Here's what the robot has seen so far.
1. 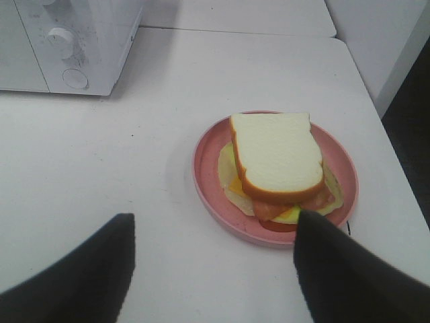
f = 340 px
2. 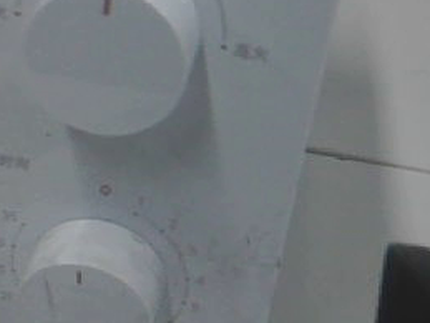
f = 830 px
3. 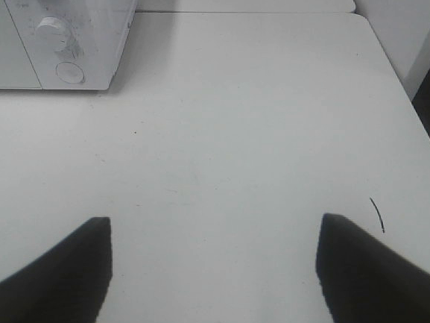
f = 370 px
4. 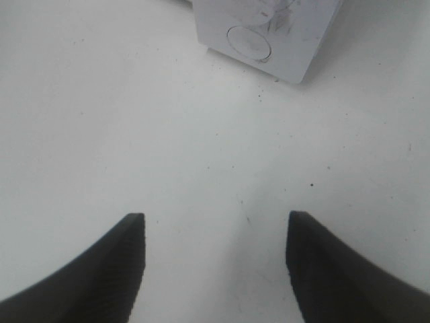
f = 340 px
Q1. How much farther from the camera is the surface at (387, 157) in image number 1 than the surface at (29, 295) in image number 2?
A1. 27.6 centimeters.

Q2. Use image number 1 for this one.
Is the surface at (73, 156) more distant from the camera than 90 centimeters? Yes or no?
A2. No.

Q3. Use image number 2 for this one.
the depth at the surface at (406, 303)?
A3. Approx. 11.1 centimeters.

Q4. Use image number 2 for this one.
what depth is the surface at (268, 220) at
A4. Approx. 21.0 centimeters.

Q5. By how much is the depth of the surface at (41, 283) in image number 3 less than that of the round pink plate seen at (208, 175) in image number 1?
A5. 35.0 centimeters.

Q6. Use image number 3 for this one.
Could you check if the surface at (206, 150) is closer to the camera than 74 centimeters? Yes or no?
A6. Yes.

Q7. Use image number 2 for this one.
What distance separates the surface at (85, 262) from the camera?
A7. Approx. 20.4 centimeters.

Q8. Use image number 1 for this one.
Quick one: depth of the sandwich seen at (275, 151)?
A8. Approx. 39.6 centimeters.

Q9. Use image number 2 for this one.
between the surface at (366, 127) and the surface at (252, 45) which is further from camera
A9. The surface at (366, 127).

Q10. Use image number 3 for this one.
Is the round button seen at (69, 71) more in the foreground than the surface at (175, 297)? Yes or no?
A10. No.

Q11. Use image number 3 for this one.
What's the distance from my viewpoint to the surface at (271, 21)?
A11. Approx. 66.0 centimeters.

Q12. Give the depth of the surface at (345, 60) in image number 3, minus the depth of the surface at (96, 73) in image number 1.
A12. 10.5 centimeters.

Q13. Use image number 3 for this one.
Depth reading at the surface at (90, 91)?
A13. Approx. 53.2 centimeters.

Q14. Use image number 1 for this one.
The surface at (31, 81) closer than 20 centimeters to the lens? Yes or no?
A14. No.

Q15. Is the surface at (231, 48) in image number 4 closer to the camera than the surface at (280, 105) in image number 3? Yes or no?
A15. Yes.

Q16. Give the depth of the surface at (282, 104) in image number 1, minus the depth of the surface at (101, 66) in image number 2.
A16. 37.6 centimeters.

